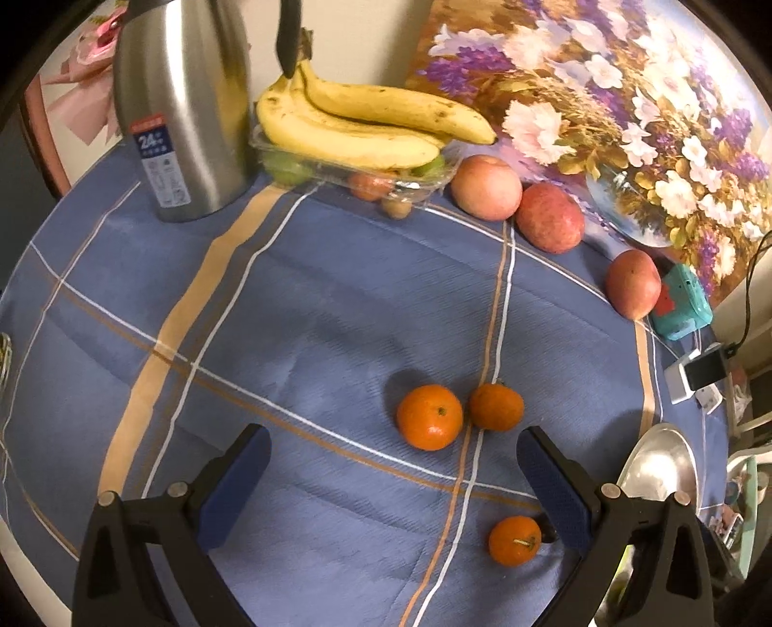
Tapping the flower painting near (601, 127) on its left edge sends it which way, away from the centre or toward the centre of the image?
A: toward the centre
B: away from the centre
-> B: away from the centre
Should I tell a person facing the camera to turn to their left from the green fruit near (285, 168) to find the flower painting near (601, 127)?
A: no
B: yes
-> B: yes
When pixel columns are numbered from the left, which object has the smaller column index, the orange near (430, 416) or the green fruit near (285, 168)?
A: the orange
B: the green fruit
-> B: the green fruit
